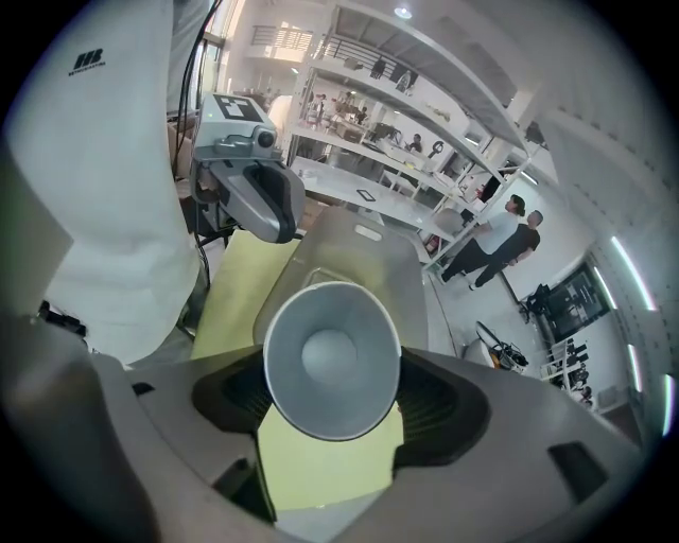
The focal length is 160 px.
Input: Checking: how far is the cup at (330, 360) from my camera right now? I need it in cm. A rough figure will do.
Output: 9 cm.
Input: If I drew a straight line from the yellow-green table at (239, 286) to the surface at (340, 392), how long would it be? I need it in cm. A rough figure will do.
Output: 45 cm.
Input: From the camera's point of view, which is nearer: the surface at (345, 143) or the yellow-green table at (239, 286)?
Output: The yellow-green table at (239, 286).
Input: Am I right that the surface at (326, 251) is closer to the camera than the surface at (220, 349), or not?
Output: No.
